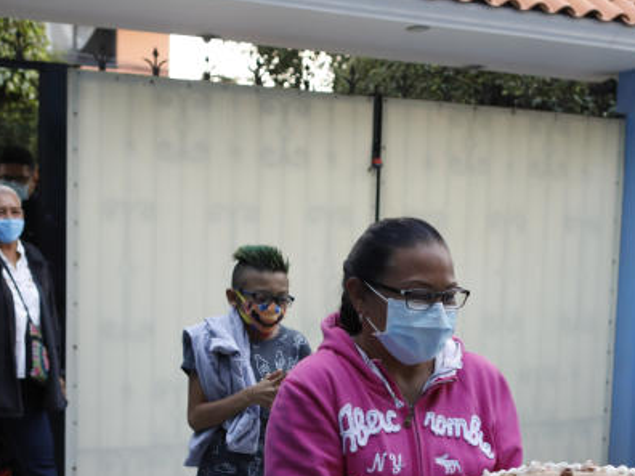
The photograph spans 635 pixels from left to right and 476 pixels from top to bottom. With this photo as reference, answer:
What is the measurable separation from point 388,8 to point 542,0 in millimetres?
1031

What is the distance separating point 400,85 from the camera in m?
11.1

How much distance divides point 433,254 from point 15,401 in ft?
12.4

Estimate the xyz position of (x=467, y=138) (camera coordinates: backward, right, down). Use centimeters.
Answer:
(-734, 101, -66)

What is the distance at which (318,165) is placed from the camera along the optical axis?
23.0 feet

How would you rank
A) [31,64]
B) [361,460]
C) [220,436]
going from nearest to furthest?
[361,460] < [220,436] < [31,64]

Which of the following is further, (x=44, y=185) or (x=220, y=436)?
(x=44, y=185)

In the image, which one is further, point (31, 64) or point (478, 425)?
point (31, 64)

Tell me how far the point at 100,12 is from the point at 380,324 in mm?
4903

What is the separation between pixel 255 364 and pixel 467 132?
13.1ft

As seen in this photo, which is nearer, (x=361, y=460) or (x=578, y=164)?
(x=361, y=460)

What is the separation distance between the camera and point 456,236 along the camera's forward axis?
7.28m

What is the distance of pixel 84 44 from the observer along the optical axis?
56.8ft

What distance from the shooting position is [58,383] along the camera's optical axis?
18.8 ft

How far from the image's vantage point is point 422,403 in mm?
2283

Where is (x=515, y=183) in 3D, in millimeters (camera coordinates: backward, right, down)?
(-7444, 1365, -371)

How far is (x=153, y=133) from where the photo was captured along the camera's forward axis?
6.64 metres

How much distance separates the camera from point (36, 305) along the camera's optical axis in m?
5.72

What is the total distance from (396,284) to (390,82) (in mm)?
9280

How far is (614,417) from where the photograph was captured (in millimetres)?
7611

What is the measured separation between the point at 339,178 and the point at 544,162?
1507 millimetres

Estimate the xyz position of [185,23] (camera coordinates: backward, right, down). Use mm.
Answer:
(-6910, -822, -1332)

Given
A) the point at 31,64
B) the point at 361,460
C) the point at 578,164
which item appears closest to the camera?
the point at 361,460
